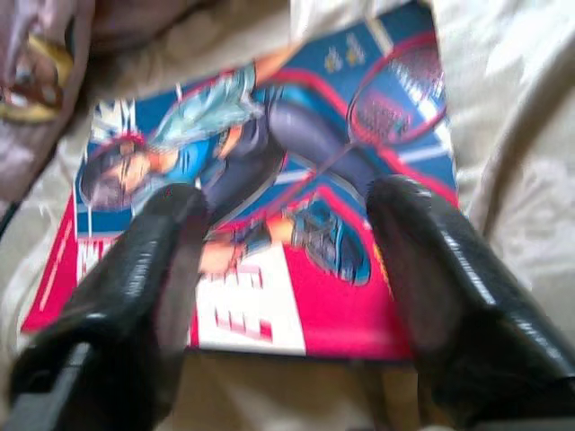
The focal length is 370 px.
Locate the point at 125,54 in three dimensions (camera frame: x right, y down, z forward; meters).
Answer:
(-0.127, -0.127, 0.287)

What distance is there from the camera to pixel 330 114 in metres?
0.165

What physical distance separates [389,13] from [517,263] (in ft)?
0.438

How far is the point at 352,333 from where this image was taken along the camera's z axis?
119mm

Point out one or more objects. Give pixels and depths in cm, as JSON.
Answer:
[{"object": "cover", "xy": [269, 136], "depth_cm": 17.4}]

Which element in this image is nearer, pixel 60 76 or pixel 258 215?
pixel 258 215

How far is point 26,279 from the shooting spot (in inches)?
8.36

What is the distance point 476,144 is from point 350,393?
10.2 cm

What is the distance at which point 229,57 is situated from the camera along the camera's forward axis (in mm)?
229

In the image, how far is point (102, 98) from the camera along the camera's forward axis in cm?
27.2

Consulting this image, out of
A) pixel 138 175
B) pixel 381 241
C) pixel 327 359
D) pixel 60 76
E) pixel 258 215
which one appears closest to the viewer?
pixel 381 241

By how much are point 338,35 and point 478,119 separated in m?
0.087

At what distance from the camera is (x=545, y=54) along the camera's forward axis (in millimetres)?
137

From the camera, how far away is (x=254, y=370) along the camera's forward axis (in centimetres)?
13.3

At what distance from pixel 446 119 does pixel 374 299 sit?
7.9 cm

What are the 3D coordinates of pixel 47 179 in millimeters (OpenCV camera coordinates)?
(-167, -24, 253)

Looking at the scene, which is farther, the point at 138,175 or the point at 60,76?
the point at 60,76

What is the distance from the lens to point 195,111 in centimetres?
20.6
